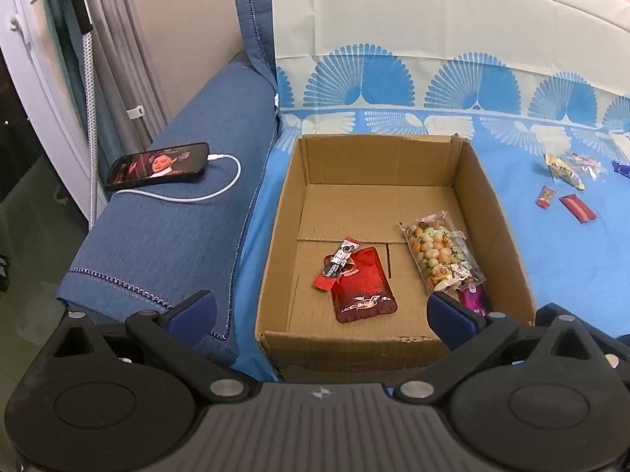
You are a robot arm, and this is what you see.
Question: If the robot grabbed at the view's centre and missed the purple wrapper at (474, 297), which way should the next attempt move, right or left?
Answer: right

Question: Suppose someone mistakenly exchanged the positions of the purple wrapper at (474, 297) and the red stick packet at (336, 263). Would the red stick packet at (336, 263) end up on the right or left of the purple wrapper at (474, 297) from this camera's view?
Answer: right

